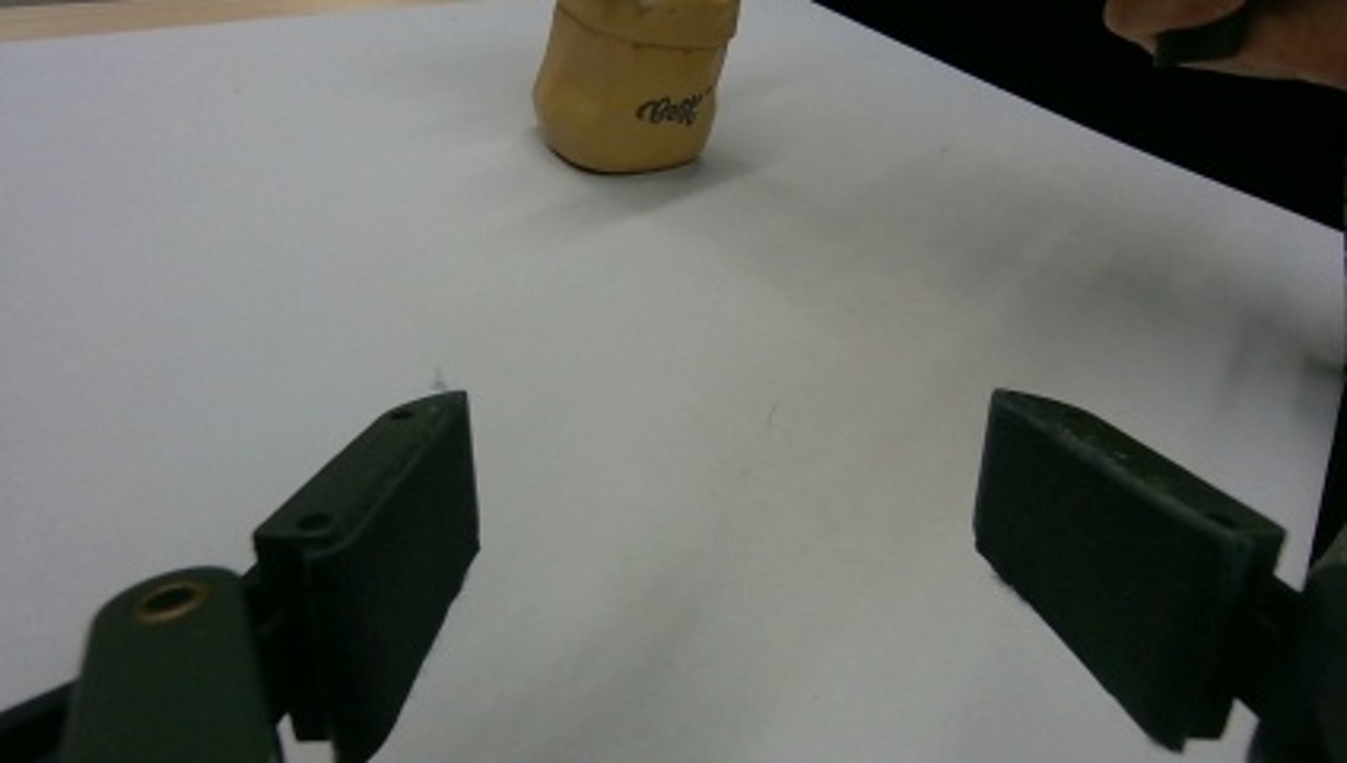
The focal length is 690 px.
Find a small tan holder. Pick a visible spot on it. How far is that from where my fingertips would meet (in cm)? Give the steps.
Where the fingertips would meet: pixel (732, 427), depth ≈ 11.4 cm
Small tan holder: pixel (633, 87), depth ≈ 28.7 cm
Forward = object depth - fingertip depth = 28.7 - 11.4 = 17.3 cm
Right of the fingertips ≈ -2.6 cm
Down from the fingertips ≈ -13.0 cm
Straight-line distance = sqrt(forward^2 + right^2 + down^2) = sqrt(17.3^2 + (-2.6)^2 + (-13.0)^2) = 21.8 cm
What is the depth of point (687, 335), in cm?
24.7
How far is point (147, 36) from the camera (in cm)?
32.6
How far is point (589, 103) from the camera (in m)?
0.293
